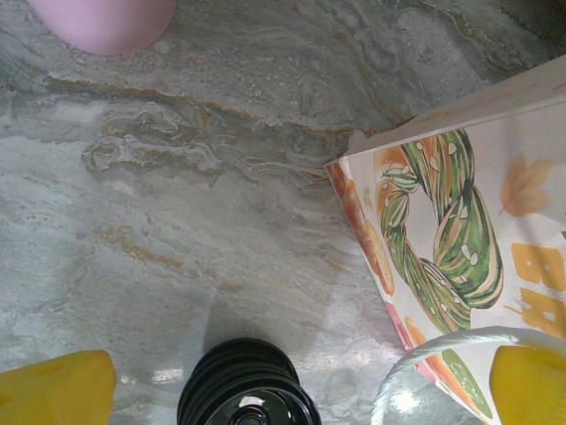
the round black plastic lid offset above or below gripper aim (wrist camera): 15 cm down
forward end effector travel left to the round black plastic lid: 11 cm
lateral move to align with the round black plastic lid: 4 cm to the left
